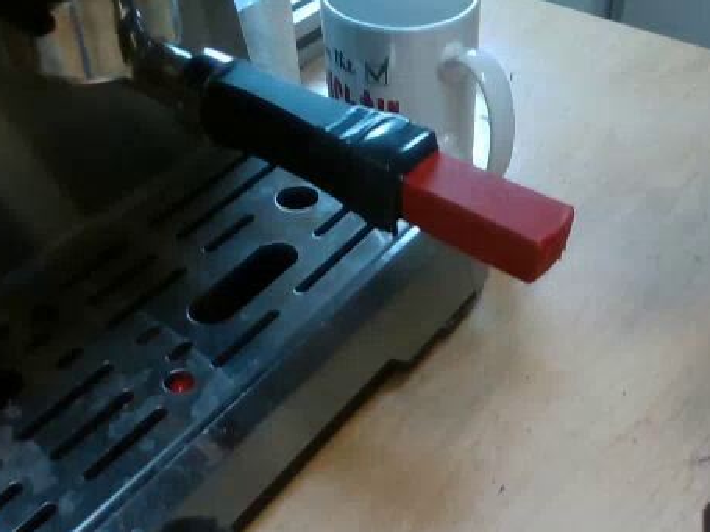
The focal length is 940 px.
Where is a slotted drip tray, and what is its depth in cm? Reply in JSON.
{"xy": [102, 361], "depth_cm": 34.7}
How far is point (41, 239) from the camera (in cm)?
38.3
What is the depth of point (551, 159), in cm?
54.4
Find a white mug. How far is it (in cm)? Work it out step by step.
Pixel: (400, 30)
Edges: (328, 73), (504, 73)
Size in the image = 504 - 328 = 176 px
Physical size ≈ 9.3 cm
Distance = focal length × physical size / size in the image = 940 × 9.3 / 176 = 49.7 cm
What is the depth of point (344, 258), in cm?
39.1
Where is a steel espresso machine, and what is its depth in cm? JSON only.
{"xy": [181, 269], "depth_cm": 38.4}
